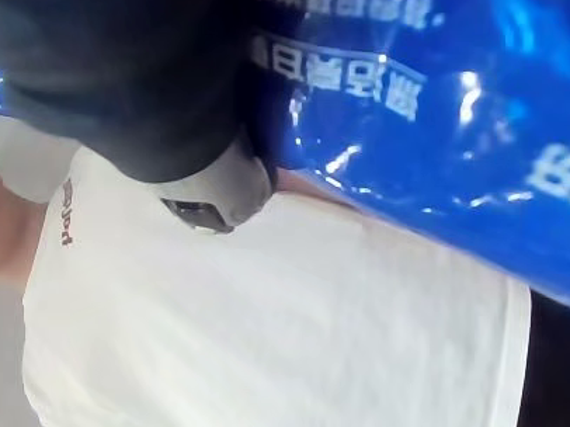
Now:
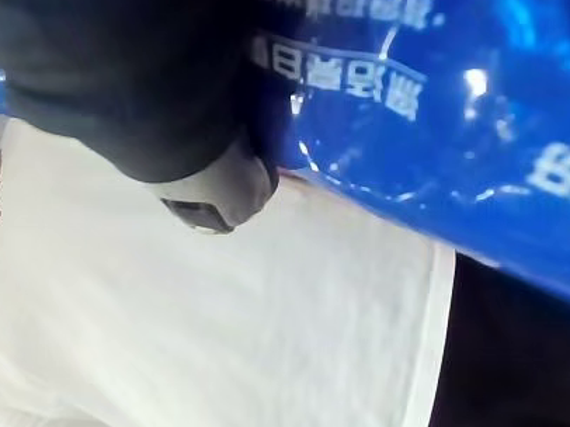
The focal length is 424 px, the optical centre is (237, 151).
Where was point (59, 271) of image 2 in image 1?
[127, 297]
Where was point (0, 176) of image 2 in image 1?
[71, 204]
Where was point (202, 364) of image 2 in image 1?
[269, 394]
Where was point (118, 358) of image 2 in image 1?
[185, 384]
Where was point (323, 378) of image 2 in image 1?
[394, 414]
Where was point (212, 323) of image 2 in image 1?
[278, 354]
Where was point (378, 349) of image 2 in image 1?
[451, 386]
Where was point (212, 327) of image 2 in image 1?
[278, 358]
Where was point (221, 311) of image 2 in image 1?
[286, 341]
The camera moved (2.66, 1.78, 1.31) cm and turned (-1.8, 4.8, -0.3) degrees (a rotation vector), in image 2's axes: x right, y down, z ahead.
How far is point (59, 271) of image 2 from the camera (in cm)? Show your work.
Same point in image 1: (127, 297)
Lens distortion: small
Without the rotation = (127, 297) rotated by (1.8, -4.8, 0.3) degrees = (89, 285)
Parallax in x = 89 - 59 = 30 px
Pixels from centre = 89 - 237 = -148 px
Depth = (focal length * move right - pixels from centre * move ahead) / parallax = (424 * 2.66 - (-148) * 1.31) / 30 = (1127.84 - (-193.88)) / 30 = 1321.72 / 30 = 44.1 cm
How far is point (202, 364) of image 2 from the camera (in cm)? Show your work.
Same point in image 1: (269, 394)
Lens distortion: small
Without the rotation = (269, 394) rotated by (1.8, -4.8, 0.3) degrees = (232, 376)
Parallax in x = 232 - 202 = 30 px
Pixels from centre = 232 - 237 = -5 px
Depth = (focal length * move right - pixels from centre * move ahead) / parallax = (424 * 2.66 - (-5) * 1.31) / 30 = (1127.84 - (-6.55)) / 30 = 1134.39 / 30 = 37.8 cm
